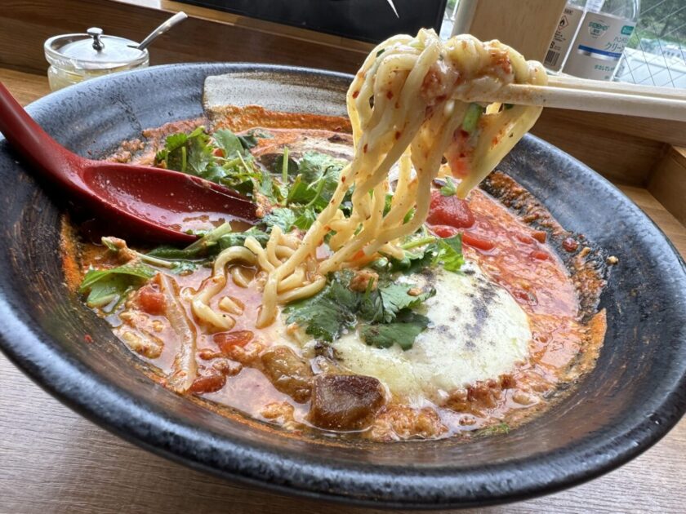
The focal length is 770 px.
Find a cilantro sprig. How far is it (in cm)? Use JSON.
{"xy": [365, 310], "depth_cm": 25.5}
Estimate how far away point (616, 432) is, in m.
0.20
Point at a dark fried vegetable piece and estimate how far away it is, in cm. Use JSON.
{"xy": [345, 401], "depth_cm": 22.4}
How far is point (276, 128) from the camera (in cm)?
36.4
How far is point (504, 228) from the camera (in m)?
0.33
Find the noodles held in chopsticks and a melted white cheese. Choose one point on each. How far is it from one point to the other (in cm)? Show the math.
Noodles held in chopsticks: at (409, 139), depth ≈ 23.2 cm
Melted white cheese: at (449, 339), depth ≈ 25.3 cm
Difference across the image ≈ 6.5 cm
Depth difference = 25.3 - 23.2 = 2.1 cm
Straight-line distance = √(difference across the image² + depth difference²) = √(6.5² + 2.1²) = 6.8 cm
